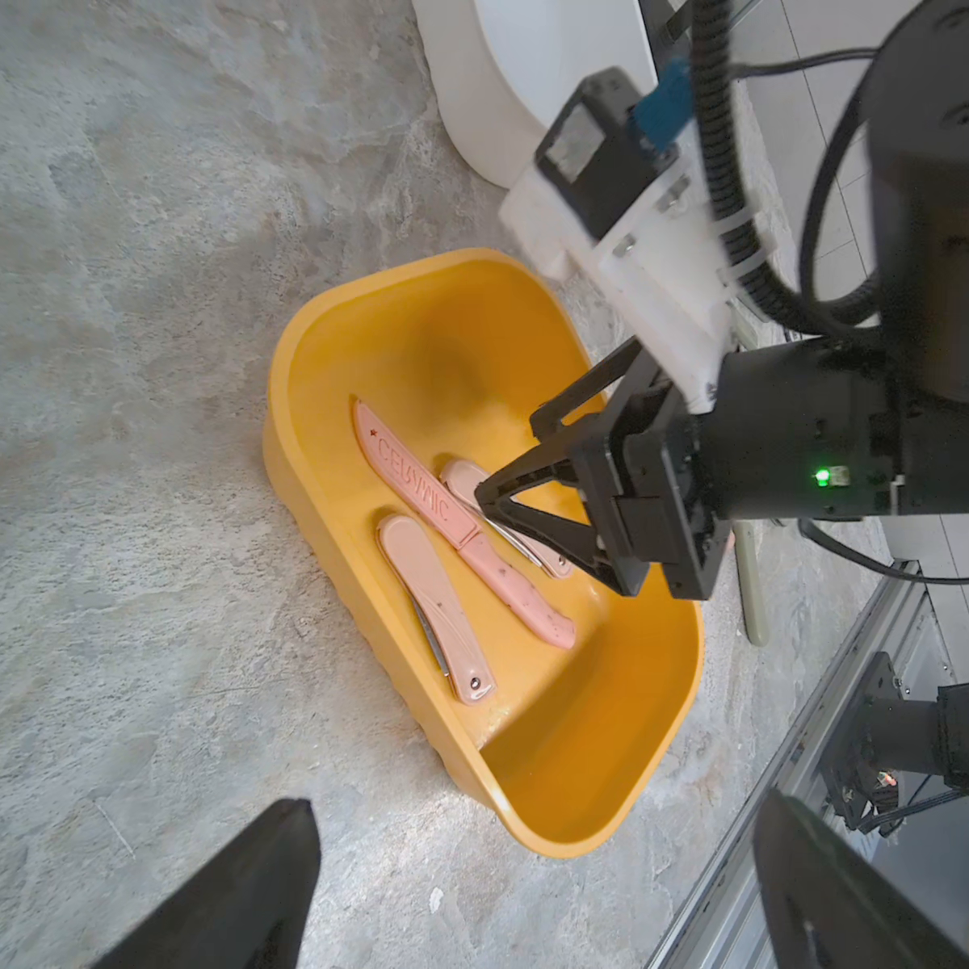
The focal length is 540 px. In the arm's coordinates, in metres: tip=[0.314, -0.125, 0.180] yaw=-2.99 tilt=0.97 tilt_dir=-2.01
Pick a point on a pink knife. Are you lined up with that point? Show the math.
Pink knife: at (392, 459)
Where the gripper would land, going straight down: (279, 738)
Error right in the picture ~ 0.033 m
Error up in the picture ~ 0.118 m
Picture right, in the arm's axes = (cos(yaw), sin(yaw)) = (cos(-2.99), sin(-2.99)) = (-0.989, -0.151)
Picture up, in the arm's axes = (-sin(yaw), cos(yaw)) = (0.151, -0.989)
Move = error right * picture right + error up * picture up = 0.033 * (-0.989, -0.151) + 0.118 * (0.151, -0.989) = (-0.015, -0.122) m
Target = tip + move = (0.314, -0.125) + (-0.015, -0.122) = (0.299, -0.247) m
Distance to move = sqrt((-0.015)**2 + (-0.122)**2) = 0.123 m
Lined up (within 0.02 m)? 0.123 >= 0.02, so no
